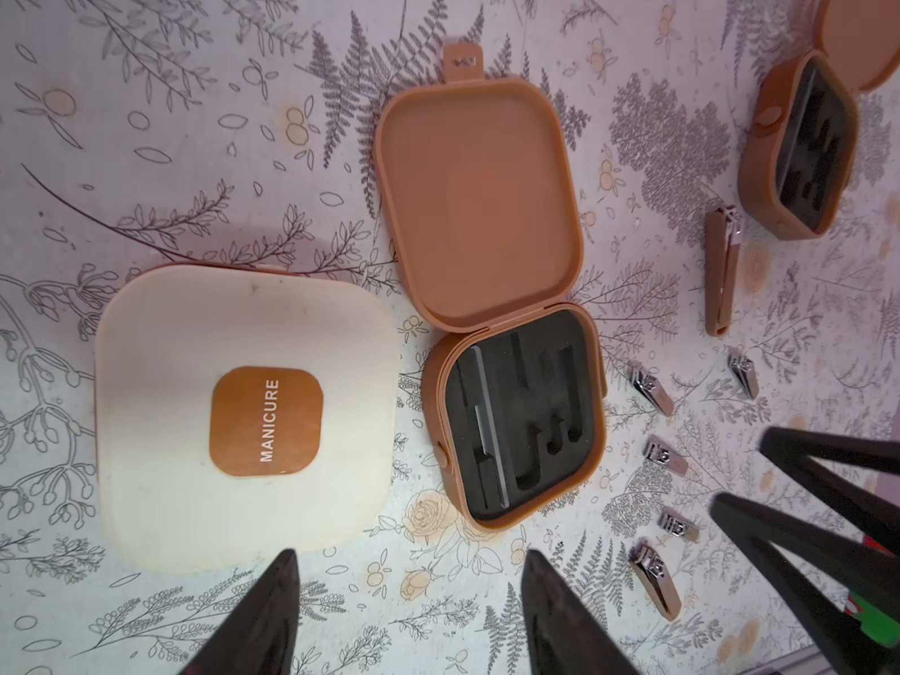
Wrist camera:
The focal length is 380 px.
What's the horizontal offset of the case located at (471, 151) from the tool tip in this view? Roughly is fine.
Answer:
The horizontal offset in the image from the tool tip to the case located at (471, 151) is 3 cm to the right.
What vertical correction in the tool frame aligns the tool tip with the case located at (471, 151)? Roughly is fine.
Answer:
In the tool frame, the up-or-down offset from the tool line to the case located at (471, 151) is 9 cm up.
